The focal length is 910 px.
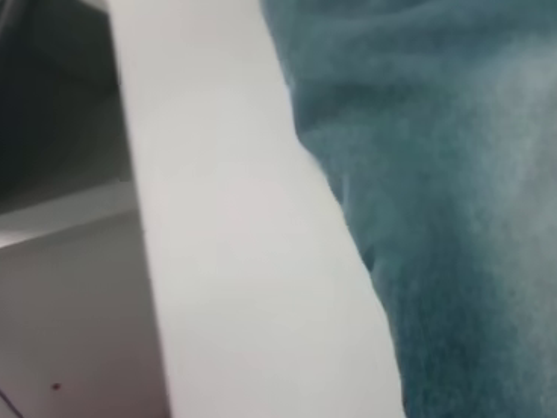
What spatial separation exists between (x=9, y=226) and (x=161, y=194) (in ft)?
1.59

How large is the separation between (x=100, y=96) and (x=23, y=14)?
10.9 centimetres

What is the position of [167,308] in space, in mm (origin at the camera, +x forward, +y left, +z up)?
(348, 42, -38)

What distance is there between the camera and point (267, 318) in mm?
331

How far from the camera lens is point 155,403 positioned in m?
1.05

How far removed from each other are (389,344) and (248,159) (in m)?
0.12

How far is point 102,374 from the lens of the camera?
0.98m

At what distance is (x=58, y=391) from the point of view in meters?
1.00

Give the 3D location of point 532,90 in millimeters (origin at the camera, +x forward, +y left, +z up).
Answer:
(343, -95, 45)

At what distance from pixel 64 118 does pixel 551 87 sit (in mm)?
585

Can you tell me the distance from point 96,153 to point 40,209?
0.07 m

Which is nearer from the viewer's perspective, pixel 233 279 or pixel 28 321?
pixel 233 279

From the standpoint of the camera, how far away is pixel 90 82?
854 millimetres

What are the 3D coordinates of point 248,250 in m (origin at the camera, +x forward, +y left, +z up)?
(0.356, 0.011, -0.016)

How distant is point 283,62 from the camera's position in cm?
40.4

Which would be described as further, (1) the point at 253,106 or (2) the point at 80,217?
(2) the point at 80,217

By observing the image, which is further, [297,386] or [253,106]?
[253,106]

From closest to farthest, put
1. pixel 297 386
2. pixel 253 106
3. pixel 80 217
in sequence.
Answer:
1. pixel 297 386
2. pixel 253 106
3. pixel 80 217

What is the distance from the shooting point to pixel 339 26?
39.6 cm

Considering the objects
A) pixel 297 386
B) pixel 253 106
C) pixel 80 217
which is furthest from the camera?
pixel 80 217

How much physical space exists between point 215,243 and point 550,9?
165 millimetres

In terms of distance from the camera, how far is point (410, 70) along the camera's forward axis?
36.9 centimetres

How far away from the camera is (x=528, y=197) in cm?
31.4
